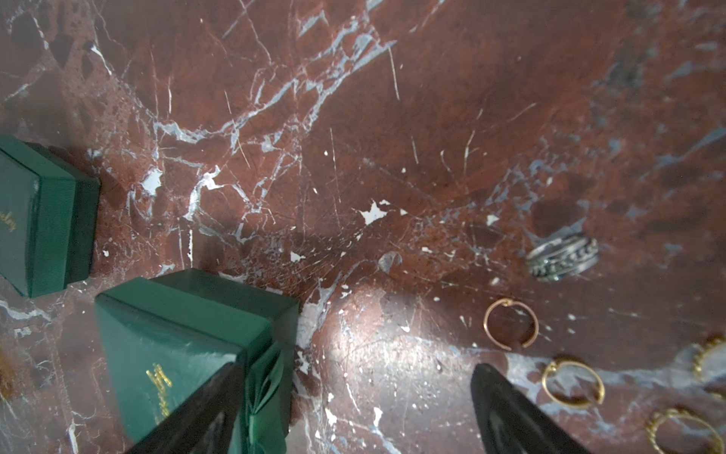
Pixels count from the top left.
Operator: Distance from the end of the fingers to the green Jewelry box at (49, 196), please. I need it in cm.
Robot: ~22.6cm
